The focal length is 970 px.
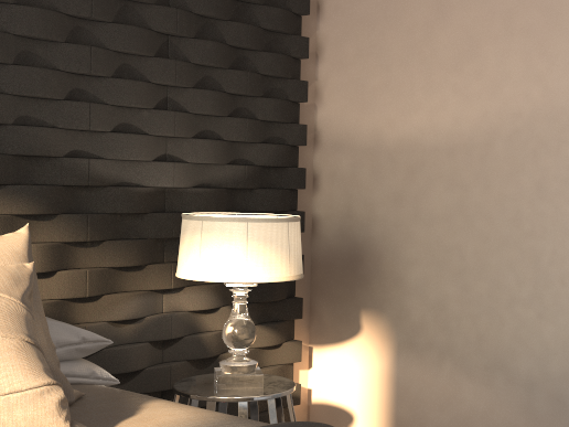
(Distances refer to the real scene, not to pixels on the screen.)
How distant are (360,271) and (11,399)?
2.52 m

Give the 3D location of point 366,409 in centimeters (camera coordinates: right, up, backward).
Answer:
(38, -91, -448)

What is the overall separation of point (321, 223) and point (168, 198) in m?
0.95

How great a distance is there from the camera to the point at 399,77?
4329 millimetres

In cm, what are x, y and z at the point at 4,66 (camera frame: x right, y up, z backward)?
(-91, 48, -336)

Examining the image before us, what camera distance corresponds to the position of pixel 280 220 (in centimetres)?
348

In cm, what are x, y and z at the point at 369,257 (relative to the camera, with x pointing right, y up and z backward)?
(39, -20, -445)

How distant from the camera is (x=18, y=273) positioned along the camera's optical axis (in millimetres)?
2477

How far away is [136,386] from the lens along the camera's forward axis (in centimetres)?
384

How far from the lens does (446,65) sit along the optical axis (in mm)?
4163

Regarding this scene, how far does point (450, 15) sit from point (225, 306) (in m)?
1.58

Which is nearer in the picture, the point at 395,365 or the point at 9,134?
the point at 9,134

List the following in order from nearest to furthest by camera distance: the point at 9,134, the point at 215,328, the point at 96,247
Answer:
the point at 9,134, the point at 96,247, the point at 215,328

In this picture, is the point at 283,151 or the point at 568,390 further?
the point at 283,151

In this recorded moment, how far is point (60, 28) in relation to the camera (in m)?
3.49

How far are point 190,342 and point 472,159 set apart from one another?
1395mm

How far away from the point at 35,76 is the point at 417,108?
1.65 meters

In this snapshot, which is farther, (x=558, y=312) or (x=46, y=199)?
(x=558, y=312)

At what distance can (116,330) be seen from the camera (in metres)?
3.76

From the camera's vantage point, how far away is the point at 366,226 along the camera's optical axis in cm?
446

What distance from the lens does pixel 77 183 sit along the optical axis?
3.57 metres

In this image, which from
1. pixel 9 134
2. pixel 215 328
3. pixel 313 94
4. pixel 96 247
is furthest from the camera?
pixel 313 94

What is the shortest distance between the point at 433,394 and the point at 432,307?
15.1 inches
